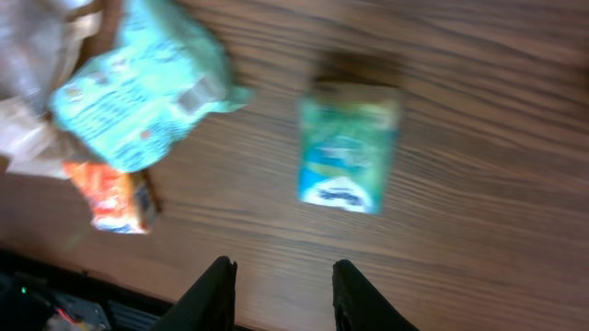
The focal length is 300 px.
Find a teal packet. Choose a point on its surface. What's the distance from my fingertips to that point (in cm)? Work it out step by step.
Where the fingertips would meet: at (291, 273), depth ≈ 9.5 cm
Teal packet: at (351, 111), depth ≈ 14.8 cm
Forward = object depth - fingertip depth = 14.8 - 9.5 = 5.3 cm
Right of the fingertips ≈ 3.0 cm
Down from the fingertips ≈ -6.1 cm
Distance = √(forward² + right² + down²) = √(5.3² + 3.0² + (-6.1)²) = 8.6 cm
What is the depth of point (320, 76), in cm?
17.0
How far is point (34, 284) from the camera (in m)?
0.372
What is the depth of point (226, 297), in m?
0.070
